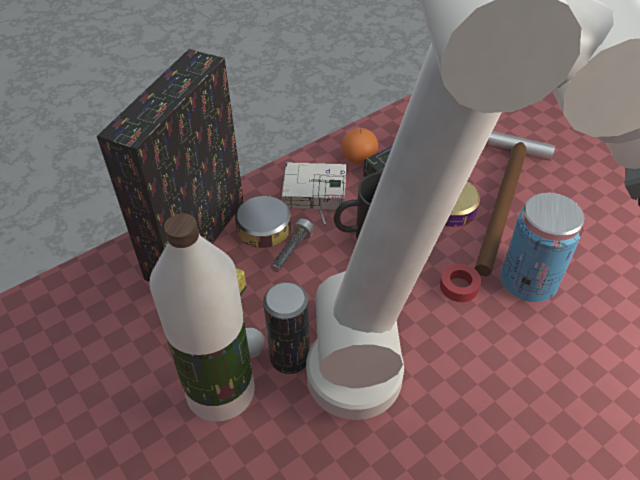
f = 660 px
need width of the roll of tape
No need to be exact.
Answer:
Roughly 2 inches
Teleop here, how wide is the can at (263, 221) so I can set the jaws? No need to be exact.
Answer:
Roughly 3 inches
I need to know which is nearer the camera, the bottle or the box at (175, 155).
Answer:
The bottle
Length of the straight line joining the bottle at (203, 321) and the can at (263, 221)? No need to be exact.
Answer:
Roughly 14 inches
Find the depth of the roll of tape. No need to be exact.
Answer:
Roughly 36 inches
